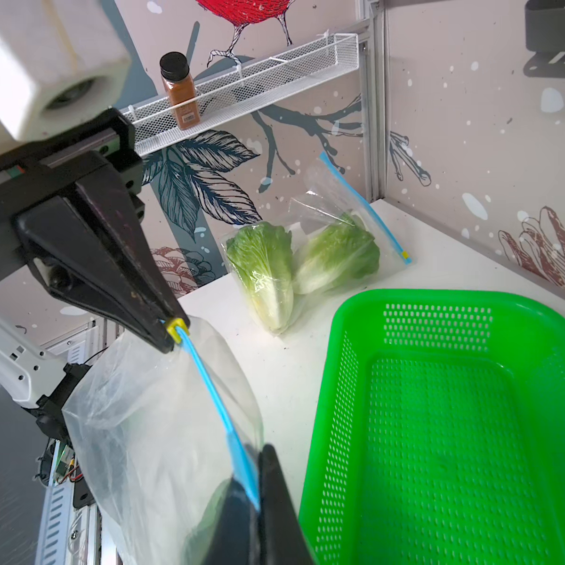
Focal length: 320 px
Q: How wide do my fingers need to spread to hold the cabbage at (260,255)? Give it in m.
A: 0.102 m
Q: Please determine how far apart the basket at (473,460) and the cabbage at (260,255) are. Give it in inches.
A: 15.4 in
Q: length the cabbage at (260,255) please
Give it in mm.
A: 162 mm
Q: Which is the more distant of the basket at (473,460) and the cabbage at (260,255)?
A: the cabbage
